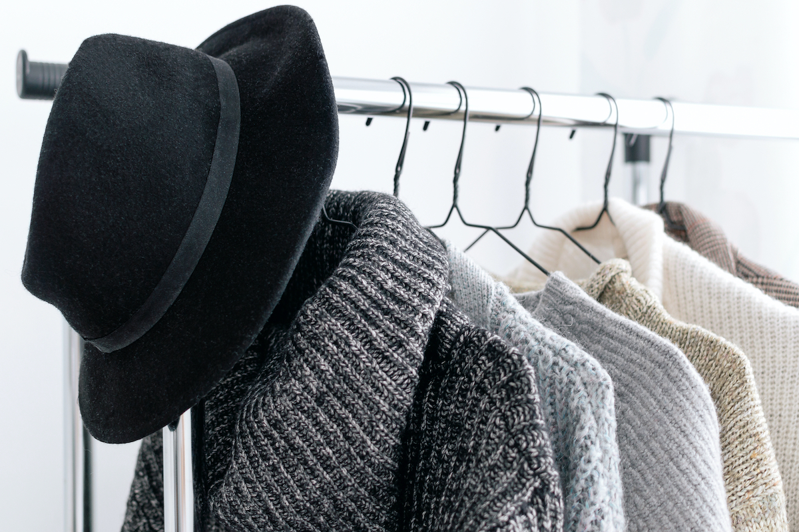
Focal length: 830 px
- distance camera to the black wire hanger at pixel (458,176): 73.0 cm.
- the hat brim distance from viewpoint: 52.0 cm.
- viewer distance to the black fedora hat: 50.8 cm.
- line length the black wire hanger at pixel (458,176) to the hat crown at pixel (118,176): 31.9 cm.
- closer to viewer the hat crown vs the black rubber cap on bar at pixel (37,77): The hat crown.
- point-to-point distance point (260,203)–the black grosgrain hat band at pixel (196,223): 4.1 cm.
